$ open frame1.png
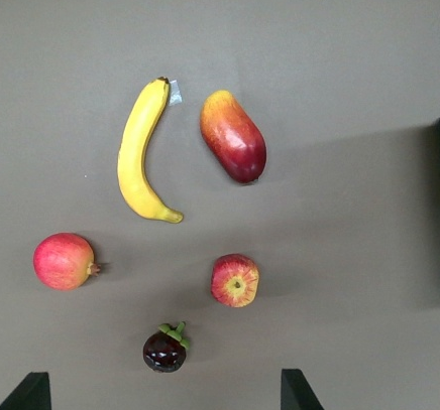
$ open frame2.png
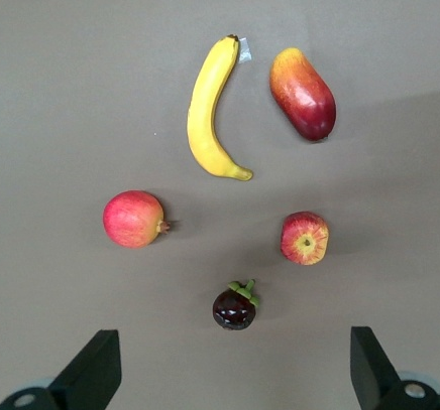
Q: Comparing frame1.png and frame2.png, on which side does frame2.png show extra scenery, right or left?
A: Left
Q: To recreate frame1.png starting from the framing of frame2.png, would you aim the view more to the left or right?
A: Right
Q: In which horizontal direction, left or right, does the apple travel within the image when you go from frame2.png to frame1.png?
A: Left
